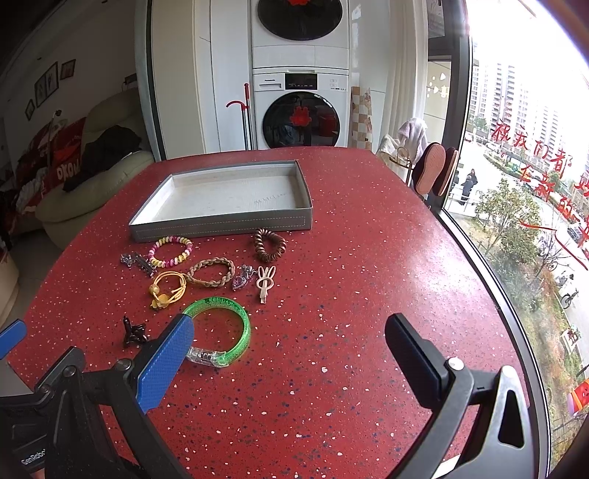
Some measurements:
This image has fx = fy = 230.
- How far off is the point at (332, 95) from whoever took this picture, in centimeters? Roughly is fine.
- Approximately 113 centimeters.
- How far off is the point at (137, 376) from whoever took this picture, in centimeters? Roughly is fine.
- Approximately 6 centimeters.
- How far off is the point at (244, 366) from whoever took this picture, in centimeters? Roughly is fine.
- Approximately 18 centimeters.
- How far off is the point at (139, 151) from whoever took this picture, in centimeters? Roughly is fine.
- Approximately 108 centimeters.
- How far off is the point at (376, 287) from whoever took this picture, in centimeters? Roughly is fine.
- Approximately 24 centimeters.
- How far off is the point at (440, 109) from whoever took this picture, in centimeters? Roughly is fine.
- Approximately 102 centimeters.
